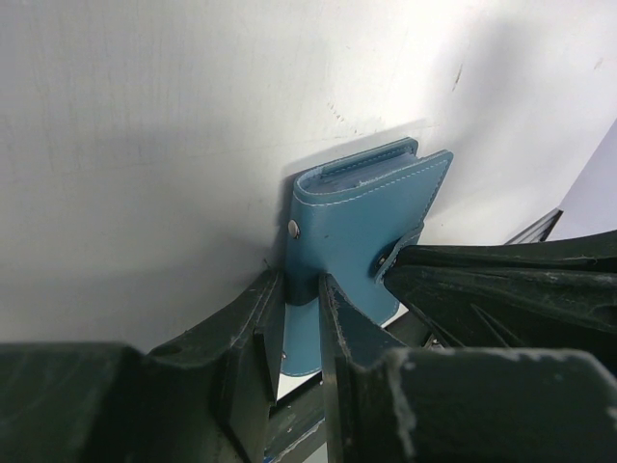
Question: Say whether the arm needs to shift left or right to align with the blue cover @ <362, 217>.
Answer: right

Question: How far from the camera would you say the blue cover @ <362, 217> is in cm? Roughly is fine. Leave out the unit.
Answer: 14

